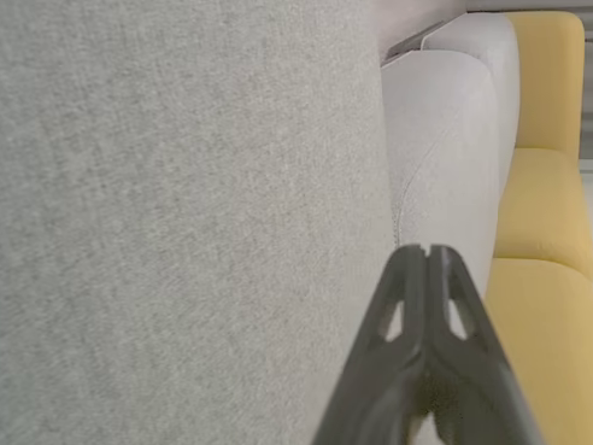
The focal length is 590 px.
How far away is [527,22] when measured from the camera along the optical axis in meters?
2.588

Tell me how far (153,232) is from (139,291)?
18 mm

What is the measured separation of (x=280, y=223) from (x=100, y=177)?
0.101 m

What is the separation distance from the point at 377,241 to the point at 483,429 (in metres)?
0.322

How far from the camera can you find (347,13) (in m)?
0.334

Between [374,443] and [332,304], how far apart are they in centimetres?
24.6

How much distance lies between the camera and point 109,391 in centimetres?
17.4

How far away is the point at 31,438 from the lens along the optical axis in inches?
6.04

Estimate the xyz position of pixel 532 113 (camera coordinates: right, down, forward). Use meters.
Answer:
(1.120, -0.525, 2.663)

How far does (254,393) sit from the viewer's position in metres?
0.240

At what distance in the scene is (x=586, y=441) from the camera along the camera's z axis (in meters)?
0.996

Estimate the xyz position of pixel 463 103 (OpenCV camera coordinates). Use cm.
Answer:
(32.1, -23.3, 110.1)

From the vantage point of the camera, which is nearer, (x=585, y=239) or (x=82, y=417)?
(x=82, y=417)

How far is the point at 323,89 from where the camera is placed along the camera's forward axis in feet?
0.983

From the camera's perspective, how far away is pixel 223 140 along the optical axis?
218 mm

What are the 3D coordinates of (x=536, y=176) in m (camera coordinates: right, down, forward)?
(0.984, -0.191, 2.292)

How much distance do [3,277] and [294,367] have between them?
0.495ft

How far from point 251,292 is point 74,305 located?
0.275 feet

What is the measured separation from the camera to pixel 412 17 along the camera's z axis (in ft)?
6.879

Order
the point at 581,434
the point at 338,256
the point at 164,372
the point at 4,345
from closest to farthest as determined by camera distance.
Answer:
the point at 4,345 < the point at 164,372 < the point at 338,256 < the point at 581,434

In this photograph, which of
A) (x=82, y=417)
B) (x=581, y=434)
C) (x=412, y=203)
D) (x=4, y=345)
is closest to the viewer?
(x=4, y=345)

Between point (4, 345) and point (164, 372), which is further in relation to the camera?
point (164, 372)

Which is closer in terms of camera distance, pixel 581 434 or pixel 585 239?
pixel 581 434
